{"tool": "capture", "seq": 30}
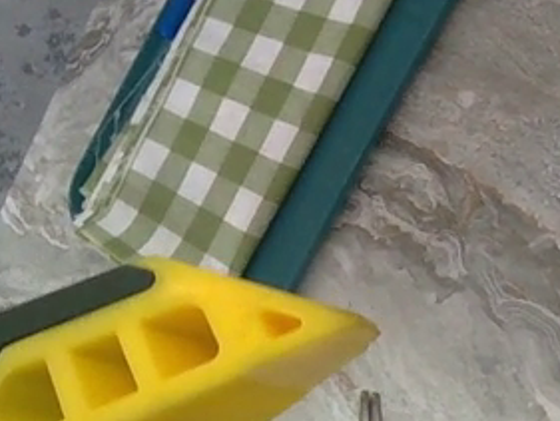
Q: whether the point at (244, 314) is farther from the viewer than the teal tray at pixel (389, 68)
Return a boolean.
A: false
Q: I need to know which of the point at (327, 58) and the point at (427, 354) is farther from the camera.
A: the point at (327, 58)
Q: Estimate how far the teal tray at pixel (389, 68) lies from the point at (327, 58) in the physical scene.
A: approx. 0.044 m
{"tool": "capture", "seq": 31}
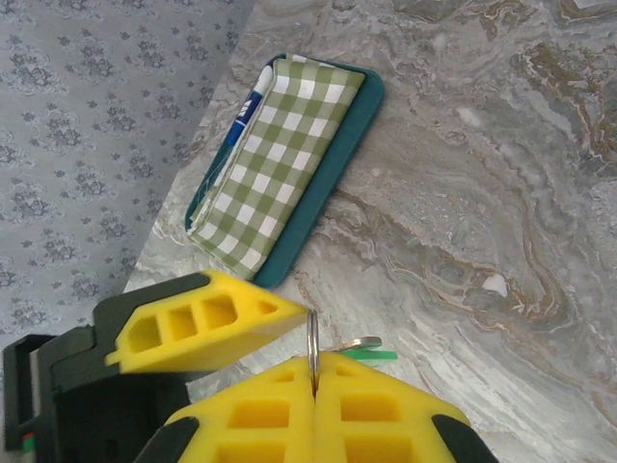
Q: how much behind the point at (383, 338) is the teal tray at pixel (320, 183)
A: approx. 0.085 m
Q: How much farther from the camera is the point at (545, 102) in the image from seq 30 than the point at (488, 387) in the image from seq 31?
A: 0.080 m
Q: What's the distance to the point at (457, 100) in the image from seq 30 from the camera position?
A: approx. 0.438 m
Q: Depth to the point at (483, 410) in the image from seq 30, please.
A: approx. 0.381 m
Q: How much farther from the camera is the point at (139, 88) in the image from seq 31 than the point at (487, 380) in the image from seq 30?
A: 0.227 m
